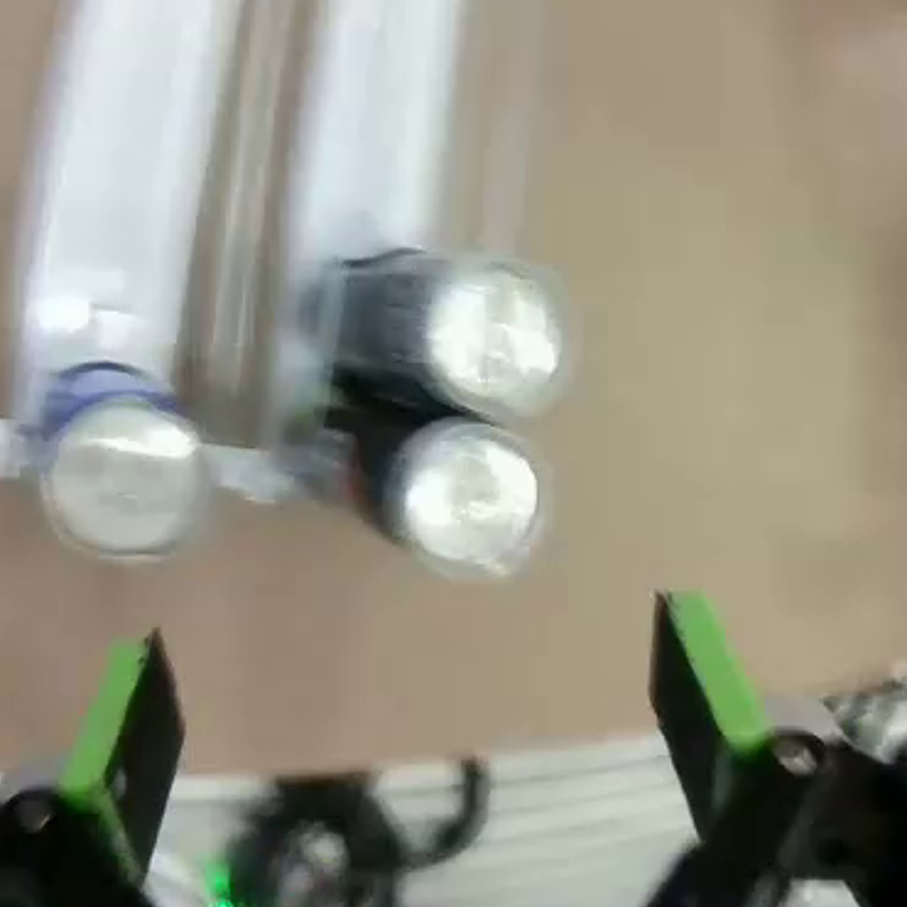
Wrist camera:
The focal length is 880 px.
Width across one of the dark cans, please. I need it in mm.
49 millimetres
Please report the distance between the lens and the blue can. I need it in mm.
255 millimetres
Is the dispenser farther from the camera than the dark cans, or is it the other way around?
the dispenser
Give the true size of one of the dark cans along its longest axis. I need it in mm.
75 millimetres
